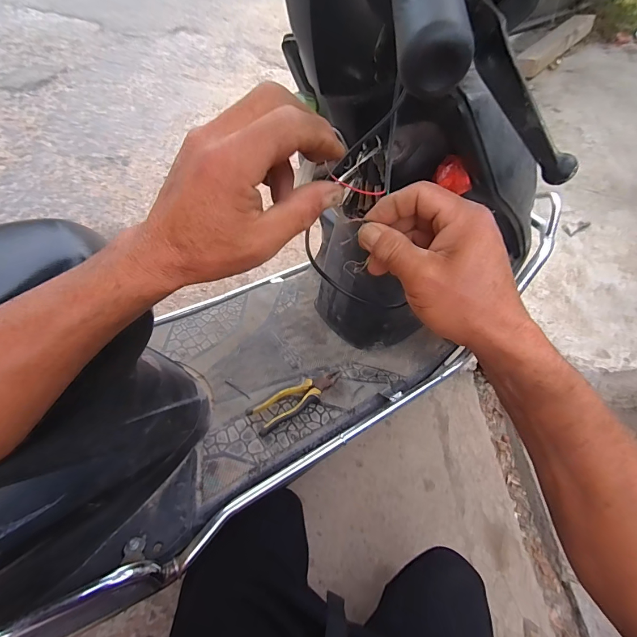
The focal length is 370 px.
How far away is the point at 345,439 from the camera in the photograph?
0.627 meters

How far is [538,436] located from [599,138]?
7.178 feet

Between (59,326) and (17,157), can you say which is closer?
(59,326)

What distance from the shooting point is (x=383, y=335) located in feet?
2.506

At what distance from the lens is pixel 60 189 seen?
4.794 feet

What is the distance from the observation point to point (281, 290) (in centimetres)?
88.6

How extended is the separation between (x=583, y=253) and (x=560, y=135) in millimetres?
1051

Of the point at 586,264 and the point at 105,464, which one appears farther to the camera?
the point at 586,264

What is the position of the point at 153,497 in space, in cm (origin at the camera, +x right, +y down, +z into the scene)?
(-24.3, 26.2, 53.0)

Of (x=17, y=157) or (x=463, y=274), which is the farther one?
(x=17, y=157)

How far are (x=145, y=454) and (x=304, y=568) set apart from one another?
15.40 inches

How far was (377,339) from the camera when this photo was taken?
30.31 inches

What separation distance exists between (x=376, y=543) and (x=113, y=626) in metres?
0.568

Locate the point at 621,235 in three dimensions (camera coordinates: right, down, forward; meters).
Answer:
(1.116, -0.306, 1.445)

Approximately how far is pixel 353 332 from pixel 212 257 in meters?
0.579

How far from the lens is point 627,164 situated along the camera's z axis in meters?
1.784

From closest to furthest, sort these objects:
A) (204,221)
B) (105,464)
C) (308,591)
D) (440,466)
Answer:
(204,221)
(105,464)
(308,591)
(440,466)

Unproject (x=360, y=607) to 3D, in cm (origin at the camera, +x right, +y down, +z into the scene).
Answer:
(8.5, 60.5, 78.0)

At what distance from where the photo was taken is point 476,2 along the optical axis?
25.7 cm

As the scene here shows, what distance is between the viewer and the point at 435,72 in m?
0.170

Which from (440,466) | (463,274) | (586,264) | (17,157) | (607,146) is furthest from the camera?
(607,146)

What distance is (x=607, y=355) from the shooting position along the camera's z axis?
111.1 centimetres

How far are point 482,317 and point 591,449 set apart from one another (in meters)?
0.104
